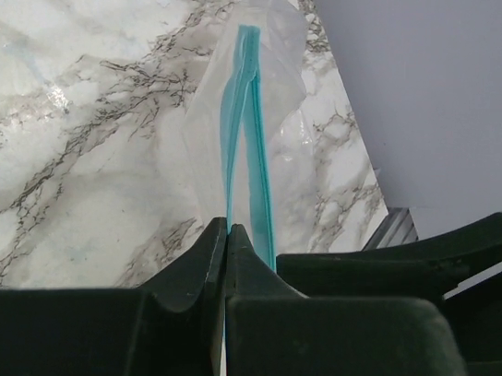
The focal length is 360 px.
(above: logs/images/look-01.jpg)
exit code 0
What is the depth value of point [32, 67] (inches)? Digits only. 10
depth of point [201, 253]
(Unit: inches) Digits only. 4
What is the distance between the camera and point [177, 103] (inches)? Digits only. 13
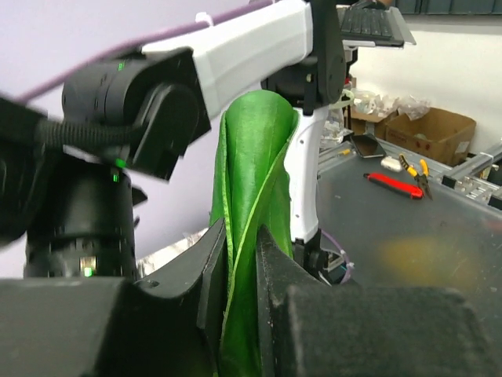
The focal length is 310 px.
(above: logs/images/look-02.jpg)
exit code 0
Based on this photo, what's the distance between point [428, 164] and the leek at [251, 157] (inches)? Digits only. 33
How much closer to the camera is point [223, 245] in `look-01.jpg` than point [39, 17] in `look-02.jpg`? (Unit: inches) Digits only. 13
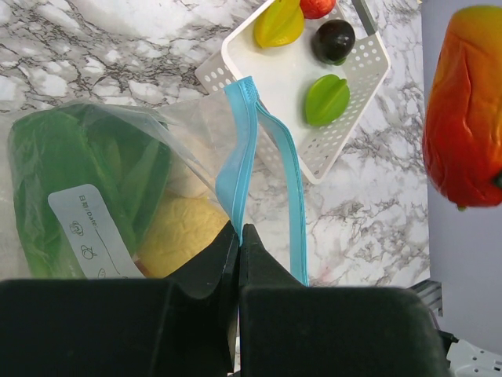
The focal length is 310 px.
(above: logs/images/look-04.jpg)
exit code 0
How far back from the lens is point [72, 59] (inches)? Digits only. 12
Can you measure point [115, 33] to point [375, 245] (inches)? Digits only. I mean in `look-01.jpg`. 18
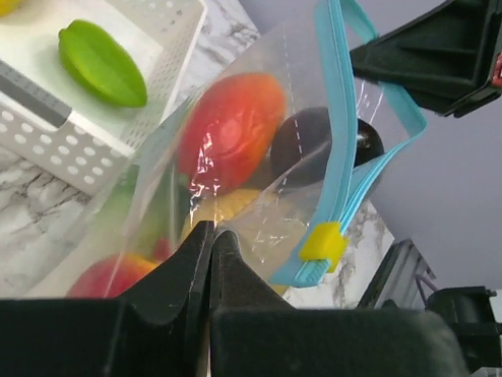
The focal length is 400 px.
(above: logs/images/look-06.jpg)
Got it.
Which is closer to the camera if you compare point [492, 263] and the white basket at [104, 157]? white basket at [104, 157]
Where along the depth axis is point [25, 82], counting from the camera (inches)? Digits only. 10
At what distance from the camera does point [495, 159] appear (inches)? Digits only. 27
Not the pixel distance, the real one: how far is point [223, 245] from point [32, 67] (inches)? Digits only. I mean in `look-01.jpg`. 9
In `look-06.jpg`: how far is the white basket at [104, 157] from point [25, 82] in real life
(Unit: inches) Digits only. 3
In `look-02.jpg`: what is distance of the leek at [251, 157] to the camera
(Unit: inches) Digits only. 5
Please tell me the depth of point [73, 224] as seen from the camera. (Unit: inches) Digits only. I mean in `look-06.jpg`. 12
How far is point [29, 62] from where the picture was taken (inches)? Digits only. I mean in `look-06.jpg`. 14
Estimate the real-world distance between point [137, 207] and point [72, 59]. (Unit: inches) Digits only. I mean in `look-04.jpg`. 7
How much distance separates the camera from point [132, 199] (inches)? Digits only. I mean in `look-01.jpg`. 12
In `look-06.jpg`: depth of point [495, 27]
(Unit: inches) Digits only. 10
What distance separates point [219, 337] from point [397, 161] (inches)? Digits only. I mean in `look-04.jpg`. 28
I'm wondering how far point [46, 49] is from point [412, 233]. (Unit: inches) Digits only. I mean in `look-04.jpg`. 30
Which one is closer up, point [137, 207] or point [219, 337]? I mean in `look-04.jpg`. point [219, 337]
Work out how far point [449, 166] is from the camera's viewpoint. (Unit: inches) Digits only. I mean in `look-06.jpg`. 28
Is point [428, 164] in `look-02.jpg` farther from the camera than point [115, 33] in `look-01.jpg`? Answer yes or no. yes
